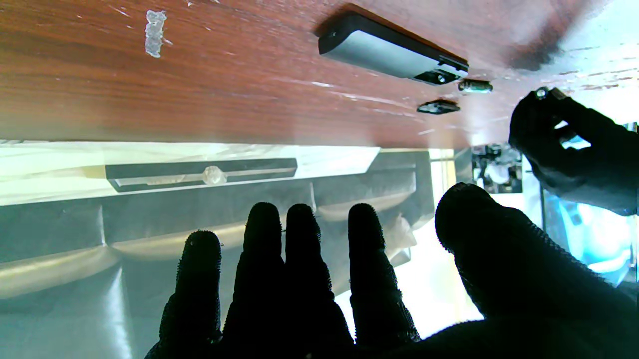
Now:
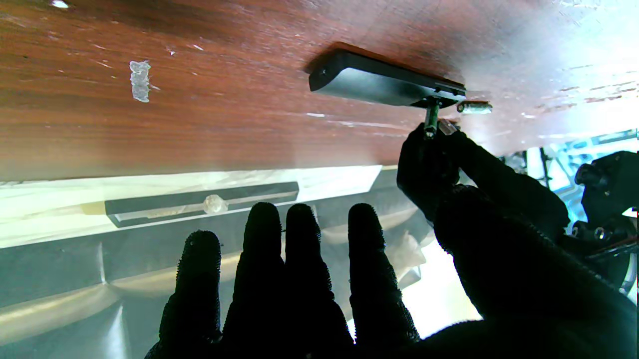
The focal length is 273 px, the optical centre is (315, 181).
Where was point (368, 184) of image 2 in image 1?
[365, 165]
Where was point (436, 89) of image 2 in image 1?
[440, 62]
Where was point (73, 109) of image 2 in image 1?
[84, 60]
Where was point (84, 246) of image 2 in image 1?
[85, 208]
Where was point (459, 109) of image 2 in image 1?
[460, 88]
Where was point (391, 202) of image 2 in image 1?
[386, 184]
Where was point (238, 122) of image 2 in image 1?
[244, 87]
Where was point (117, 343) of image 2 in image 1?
[116, 302]
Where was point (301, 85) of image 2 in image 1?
[310, 49]
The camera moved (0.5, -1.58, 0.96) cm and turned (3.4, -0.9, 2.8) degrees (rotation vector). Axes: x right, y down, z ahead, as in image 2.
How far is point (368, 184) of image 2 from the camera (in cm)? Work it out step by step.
In image 1: (365, 165)
Lens distortion: small
Without the rotation = (365, 165) rotated by (-3.4, 0.9, -2.8) degrees = (369, 179)
Parallax in y = 179 - 184 = -5 px, too small to triangulate
Depth ≈ 80.8 cm
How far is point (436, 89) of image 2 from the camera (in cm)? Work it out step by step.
In image 1: (440, 62)
Lens distortion: small
Without the rotation = (440, 62) rotated by (-3.4, 0.9, -2.8) degrees = (437, 74)
Parallax in y = 74 - 89 = -15 px
Pixels from centre = 74 - 181 = -107 px
Depth = (focal length × move down - pixels from centre × move ahead) / parallax = (273 × (-1.58) - (-107) × 0.96) / (-15) = (-431.34 - (-102.72)) / (-15) = -328.62 / (-15) = 21.9 cm
